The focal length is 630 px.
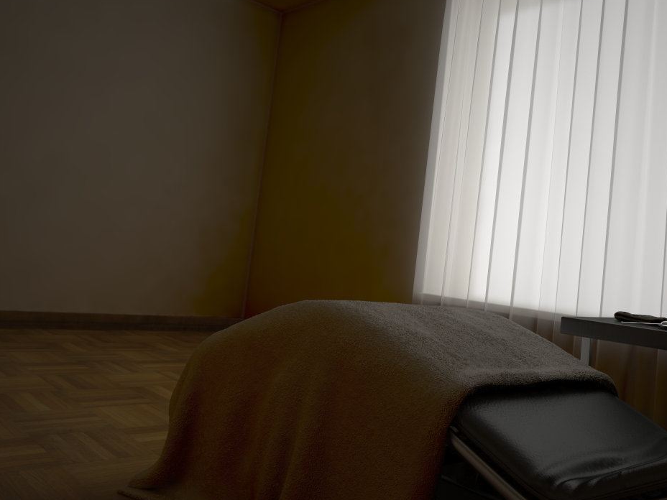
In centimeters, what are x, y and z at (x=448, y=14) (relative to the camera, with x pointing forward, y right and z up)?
(348, 65, 133)

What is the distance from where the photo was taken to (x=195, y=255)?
4.49 m

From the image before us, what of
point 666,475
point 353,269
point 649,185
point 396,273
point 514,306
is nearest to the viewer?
point 666,475

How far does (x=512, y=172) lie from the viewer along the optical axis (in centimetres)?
310

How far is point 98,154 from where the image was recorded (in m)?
3.97

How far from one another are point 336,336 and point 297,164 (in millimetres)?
3372

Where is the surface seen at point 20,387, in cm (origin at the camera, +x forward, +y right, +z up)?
(238, -115, -50)

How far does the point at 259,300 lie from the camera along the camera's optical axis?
466 centimetres

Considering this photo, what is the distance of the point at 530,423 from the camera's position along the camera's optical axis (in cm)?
108

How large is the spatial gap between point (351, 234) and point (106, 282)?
1596 mm

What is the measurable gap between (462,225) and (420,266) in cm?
35

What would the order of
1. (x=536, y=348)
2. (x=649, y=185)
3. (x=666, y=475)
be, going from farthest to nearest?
(x=649, y=185), (x=536, y=348), (x=666, y=475)

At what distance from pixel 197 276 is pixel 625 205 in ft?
9.47

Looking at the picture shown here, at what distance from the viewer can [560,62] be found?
295 cm

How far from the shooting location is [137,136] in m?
4.13

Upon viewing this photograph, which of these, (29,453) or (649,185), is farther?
(649,185)

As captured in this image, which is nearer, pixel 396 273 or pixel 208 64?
pixel 396 273

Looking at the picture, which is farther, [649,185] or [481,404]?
[649,185]

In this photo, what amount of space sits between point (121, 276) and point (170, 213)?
1.76 feet

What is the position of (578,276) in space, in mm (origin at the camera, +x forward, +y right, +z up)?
(2827, 1081, -117)

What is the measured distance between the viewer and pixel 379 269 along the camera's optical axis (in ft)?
12.5

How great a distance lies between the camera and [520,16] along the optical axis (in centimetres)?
314

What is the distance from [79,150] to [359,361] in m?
3.27
